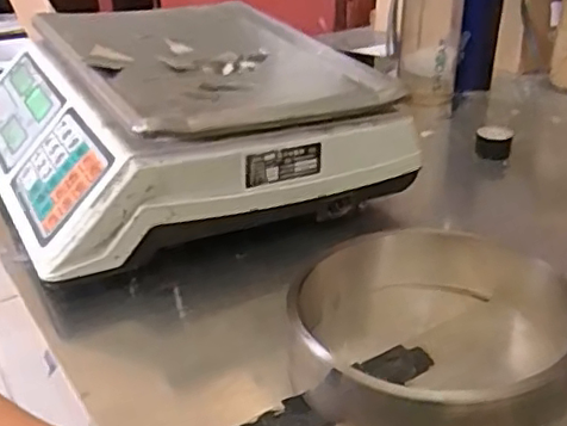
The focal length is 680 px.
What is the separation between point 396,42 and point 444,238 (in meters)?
0.464

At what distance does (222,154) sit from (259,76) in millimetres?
104

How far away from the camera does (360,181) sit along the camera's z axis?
56.5 cm

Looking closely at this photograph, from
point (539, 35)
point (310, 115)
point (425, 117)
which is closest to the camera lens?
point (310, 115)

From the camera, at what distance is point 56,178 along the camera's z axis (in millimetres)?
519

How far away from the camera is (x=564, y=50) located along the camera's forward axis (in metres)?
0.907

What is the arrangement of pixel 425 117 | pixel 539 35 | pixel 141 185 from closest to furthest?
pixel 141 185
pixel 425 117
pixel 539 35

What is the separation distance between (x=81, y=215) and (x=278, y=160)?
0.148 metres

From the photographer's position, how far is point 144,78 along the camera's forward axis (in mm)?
539

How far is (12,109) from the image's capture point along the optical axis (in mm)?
639

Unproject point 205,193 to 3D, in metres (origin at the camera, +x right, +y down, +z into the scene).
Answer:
(-0.057, -0.014, 0.500)

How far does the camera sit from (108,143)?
50.1 centimetres

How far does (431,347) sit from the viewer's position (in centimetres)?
43.8

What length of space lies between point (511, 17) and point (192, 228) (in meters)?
0.643

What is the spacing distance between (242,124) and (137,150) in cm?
7.6

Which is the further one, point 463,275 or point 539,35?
point 539,35

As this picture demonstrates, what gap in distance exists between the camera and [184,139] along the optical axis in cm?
48.8

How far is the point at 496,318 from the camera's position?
453mm

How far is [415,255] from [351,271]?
0.048 metres

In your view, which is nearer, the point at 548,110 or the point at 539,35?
the point at 548,110

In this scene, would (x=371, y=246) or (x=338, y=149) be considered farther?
(x=338, y=149)

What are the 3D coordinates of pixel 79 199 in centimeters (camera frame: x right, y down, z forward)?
(-14.0, -0.9, 47.8)

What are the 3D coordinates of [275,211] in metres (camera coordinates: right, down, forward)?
(-0.006, -0.001, 0.536)
